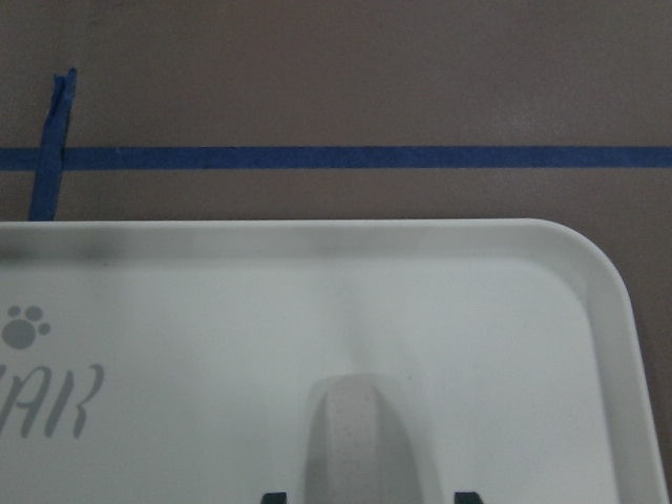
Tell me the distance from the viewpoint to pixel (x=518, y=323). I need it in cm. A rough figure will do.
That's 18 cm.
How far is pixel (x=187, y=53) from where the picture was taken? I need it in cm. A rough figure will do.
The camera is 21 cm from pixel (x=187, y=53).
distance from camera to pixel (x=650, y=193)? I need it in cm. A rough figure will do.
The camera is 20 cm from pixel (x=650, y=193).
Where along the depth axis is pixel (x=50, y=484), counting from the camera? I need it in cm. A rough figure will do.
The depth is 16 cm.
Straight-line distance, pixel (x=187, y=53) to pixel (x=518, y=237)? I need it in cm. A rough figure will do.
Around 16 cm, point to point.
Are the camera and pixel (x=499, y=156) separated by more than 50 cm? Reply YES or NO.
NO
